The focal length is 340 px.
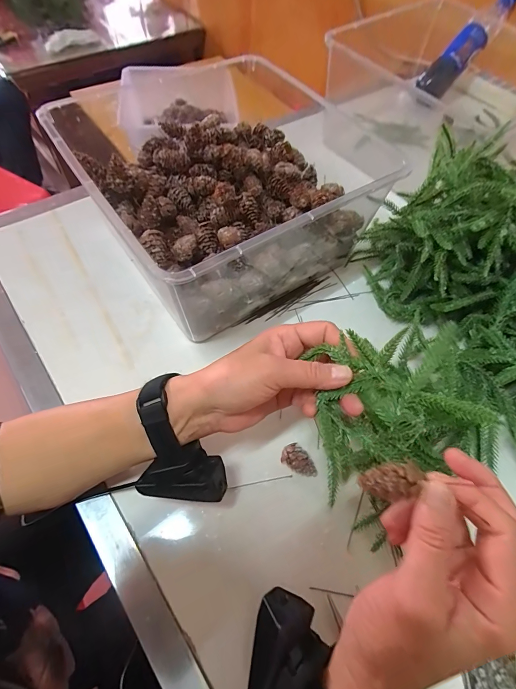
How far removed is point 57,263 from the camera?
0.439 m

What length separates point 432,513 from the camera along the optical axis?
7.20 inches

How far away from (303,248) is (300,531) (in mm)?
287

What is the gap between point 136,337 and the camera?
39.7cm

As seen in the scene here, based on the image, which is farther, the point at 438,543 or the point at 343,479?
the point at 343,479

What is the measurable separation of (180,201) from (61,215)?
8.28 inches

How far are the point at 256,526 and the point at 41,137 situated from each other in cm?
168.6

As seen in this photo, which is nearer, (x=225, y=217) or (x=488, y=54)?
(x=225, y=217)

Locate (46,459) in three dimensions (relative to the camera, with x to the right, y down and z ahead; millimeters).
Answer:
(-170, 92, 272)

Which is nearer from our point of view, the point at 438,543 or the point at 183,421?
the point at 438,543

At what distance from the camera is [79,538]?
0.488 meters

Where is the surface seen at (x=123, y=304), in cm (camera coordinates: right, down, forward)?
(-16.4, -4.9, 41.2)

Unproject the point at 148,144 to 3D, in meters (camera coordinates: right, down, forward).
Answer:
(-0.135, -0.246, 0.416)

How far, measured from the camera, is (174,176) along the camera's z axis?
409mm

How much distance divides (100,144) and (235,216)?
0.672ft

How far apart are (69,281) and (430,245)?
1.411 ft

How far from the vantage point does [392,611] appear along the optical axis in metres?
0.168

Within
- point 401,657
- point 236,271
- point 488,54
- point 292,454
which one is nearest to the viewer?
point 401,657

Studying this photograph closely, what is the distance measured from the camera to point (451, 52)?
64.1 centimetres

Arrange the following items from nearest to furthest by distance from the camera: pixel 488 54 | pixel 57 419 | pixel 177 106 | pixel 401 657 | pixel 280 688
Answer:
pixel 401 657 → pixel 280 688 → pixel 57 419 → pixel 488 54 → pixel 177 106

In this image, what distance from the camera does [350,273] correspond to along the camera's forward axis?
1.526ft

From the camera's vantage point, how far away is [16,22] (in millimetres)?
1218

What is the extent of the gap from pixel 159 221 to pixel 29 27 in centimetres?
146.4
